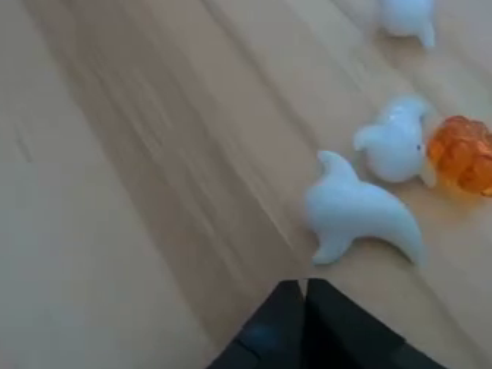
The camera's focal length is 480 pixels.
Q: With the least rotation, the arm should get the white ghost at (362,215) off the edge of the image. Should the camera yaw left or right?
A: Left.
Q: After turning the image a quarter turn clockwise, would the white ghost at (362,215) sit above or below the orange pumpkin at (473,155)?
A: Above.
